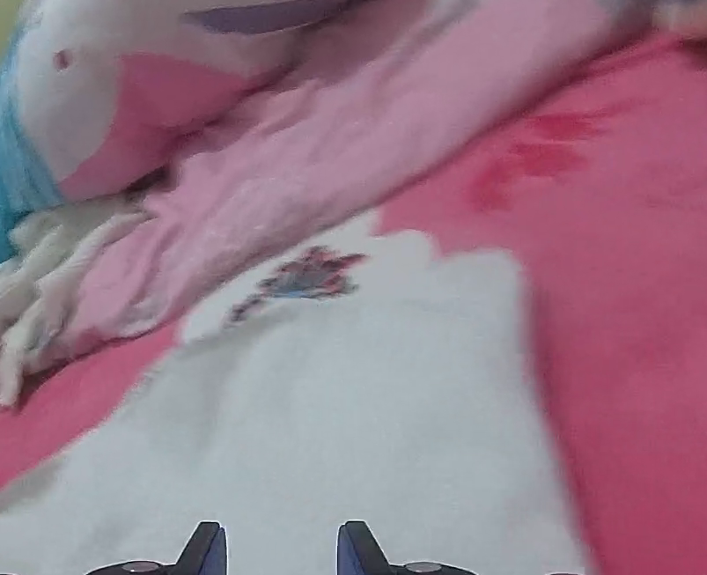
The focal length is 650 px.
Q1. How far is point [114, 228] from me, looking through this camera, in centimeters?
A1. 70.6

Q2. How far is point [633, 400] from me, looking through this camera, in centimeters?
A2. 21.0

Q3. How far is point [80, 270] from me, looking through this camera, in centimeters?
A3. 66.5

